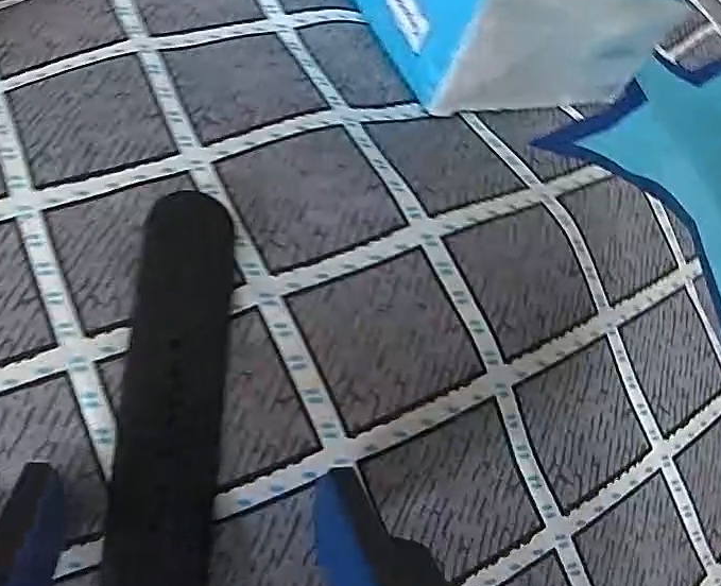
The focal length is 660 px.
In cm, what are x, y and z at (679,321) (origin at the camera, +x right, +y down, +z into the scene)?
(9.8, 0.7, 18.2)

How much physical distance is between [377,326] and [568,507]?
0.064m

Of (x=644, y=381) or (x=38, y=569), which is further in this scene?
(x=644, y=381)

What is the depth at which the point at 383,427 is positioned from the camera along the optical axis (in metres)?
0.137

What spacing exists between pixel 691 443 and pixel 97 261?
0.164 m

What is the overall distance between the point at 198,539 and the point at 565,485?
0.087 metres

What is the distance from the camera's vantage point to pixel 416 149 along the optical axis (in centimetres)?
17.4

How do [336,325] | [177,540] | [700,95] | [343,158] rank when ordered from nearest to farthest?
[177,540] < [336,325] < [343,158] < [700,95]

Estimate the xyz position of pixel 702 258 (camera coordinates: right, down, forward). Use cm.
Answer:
(11.6, -1.2, 19.7)

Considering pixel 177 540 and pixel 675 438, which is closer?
pixel 177 540

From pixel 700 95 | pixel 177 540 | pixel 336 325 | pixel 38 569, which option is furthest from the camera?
pixel 700 95

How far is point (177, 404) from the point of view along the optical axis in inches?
4.76

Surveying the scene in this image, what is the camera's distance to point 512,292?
0.530 ft

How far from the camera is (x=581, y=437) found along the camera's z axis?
6.07 inches

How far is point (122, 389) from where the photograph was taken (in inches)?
4.77

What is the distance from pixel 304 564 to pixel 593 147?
15.3cm

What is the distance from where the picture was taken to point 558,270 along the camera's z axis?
0.170 meters

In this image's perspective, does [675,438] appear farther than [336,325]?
Yes

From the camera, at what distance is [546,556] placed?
13.8cm

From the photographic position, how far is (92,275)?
0.130m

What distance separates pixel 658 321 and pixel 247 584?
0.444 feet

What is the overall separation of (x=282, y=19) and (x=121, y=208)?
0.272ft

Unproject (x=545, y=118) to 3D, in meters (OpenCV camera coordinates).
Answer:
(0.062, -0.055, 0.200)
